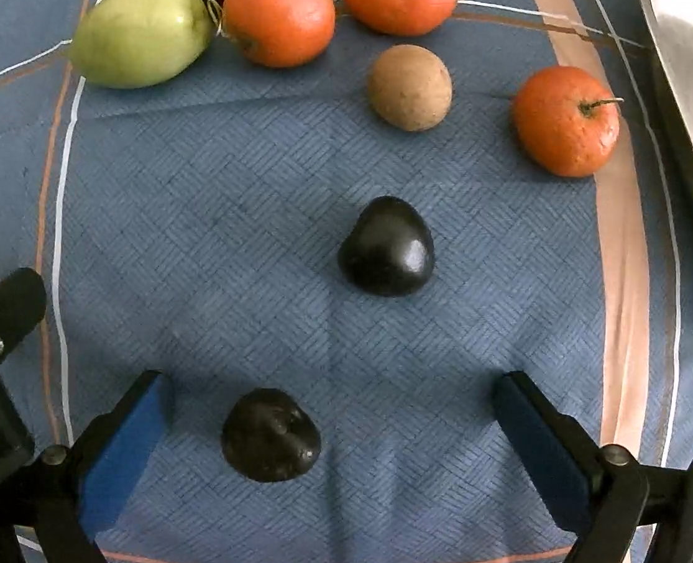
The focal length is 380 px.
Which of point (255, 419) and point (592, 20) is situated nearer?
point (255, 419)

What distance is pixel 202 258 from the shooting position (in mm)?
108

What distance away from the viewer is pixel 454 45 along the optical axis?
0.370ft

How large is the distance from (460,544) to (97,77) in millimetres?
197

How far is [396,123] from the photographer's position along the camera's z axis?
0.10m

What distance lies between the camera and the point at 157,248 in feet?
0.35

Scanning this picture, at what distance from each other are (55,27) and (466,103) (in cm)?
18.8

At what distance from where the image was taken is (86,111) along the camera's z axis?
109mm

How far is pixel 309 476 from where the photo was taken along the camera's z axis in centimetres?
10.5

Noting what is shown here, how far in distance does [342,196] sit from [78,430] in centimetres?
12.2

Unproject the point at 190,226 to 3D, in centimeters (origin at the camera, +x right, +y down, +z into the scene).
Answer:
(-4.7, -1.6, 10.8)

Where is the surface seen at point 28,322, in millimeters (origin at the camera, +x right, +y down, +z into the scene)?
(-100, 14, 89)

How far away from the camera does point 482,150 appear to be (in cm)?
11.1

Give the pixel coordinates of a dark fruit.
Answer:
(271, 436)

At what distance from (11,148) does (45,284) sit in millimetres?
67

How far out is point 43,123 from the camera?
0.11 m

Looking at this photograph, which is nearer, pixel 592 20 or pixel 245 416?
pixel 245 416
